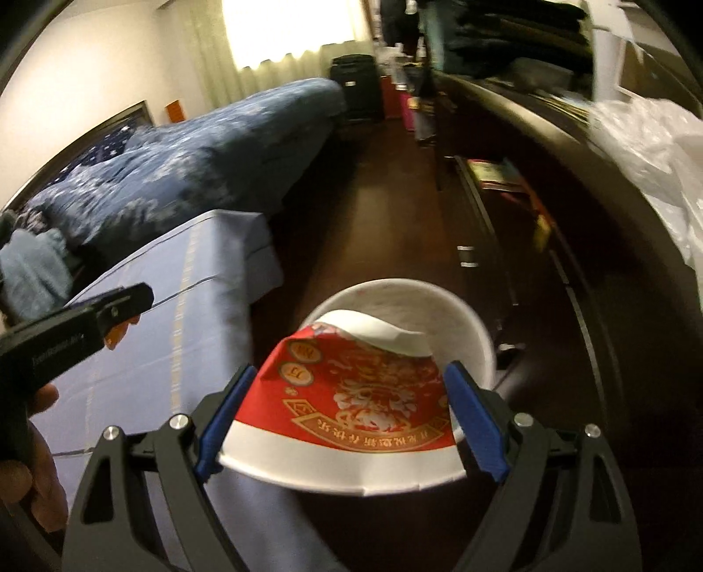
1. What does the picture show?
A gripper with blue pads holds a red and white item with gold designs above a white bin, in a bedroom with a blue-covered bed and dark furniture.
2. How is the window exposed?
Overexposed, very bright
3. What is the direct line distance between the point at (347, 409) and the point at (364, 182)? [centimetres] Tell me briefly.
Approximately 149.5 cm.
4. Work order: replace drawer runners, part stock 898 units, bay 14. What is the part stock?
The part stock is 898 units.
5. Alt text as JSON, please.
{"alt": "A gripper holds a red and white item over a round white bin in a bedroom."}
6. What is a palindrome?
A palindrome is a word or phrase that reads the same forwards and backwards, such as "level".
